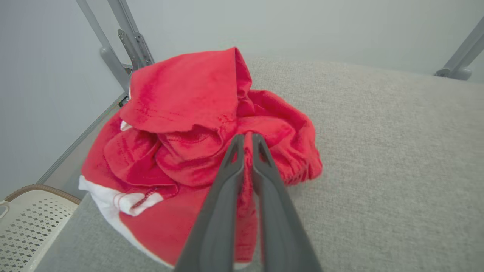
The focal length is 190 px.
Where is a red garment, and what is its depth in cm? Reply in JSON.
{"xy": [181, 94], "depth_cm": 14.9}
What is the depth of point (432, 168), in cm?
14.9
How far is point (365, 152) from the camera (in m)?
0.164
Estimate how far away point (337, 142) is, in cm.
17.3
